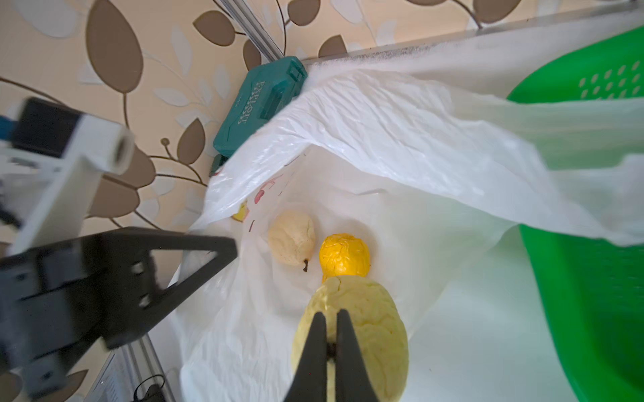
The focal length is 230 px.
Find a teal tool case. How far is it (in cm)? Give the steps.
Pixel: (273, 81)
Opposite edges: (216, 136), (298, 60)
Apparent size = √((298 - 216)² + (136 - 60)²) = 112 px
Real size ≈ 27.1 cm
Distance = focal length × real size / apparent size = 230 × 27.1 / 112 = 55.7 cm
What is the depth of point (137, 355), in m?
0.479
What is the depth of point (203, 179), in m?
0.611
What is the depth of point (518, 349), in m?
0.200
